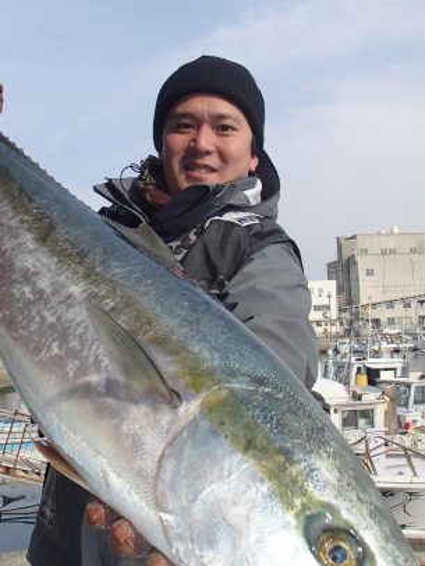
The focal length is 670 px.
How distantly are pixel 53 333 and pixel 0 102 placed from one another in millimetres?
1209

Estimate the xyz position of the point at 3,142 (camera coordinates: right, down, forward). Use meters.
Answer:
(-0.78, -0.52, 2.46)

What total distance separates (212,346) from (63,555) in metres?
0.99

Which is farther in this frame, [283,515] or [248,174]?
[248,174]

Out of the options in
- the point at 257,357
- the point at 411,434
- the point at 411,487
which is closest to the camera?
the point at 257,357

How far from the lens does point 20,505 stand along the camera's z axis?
1499cm

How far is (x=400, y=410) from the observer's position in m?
14.7

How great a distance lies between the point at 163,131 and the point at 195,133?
23cm

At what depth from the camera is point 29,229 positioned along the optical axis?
2.11 m

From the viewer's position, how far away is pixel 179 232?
91.0 inches

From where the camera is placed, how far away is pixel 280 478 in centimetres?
143

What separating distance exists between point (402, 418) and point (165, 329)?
44.7 ft

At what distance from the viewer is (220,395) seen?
1550mm

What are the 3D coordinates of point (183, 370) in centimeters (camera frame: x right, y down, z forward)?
(-7, 21, 160)

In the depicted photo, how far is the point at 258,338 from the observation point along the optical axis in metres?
1.76

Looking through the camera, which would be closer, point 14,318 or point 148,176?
point 14,318

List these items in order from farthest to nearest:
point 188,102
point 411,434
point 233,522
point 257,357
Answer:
point 411,434
point 188,102
point 257,357
point 233,522

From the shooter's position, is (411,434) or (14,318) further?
(411,434)

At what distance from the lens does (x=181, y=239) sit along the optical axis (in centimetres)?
231

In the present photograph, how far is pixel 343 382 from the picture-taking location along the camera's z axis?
18485 millimetres

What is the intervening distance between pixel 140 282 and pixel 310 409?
0.57 metres

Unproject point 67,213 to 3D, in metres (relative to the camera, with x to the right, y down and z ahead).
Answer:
(-0.47, -0.22, 2.12)

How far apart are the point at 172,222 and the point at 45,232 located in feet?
1.47
